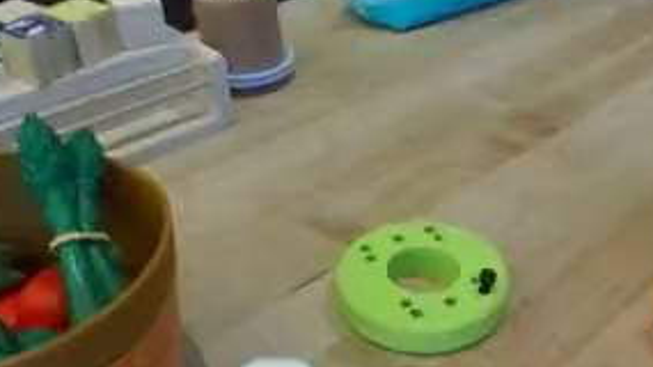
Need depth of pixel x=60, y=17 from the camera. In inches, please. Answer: ~21.5 in.
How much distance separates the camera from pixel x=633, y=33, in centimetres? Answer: ~71.5 cm.
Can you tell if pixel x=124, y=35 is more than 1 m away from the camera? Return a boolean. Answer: False
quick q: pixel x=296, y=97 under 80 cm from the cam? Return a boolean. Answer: True
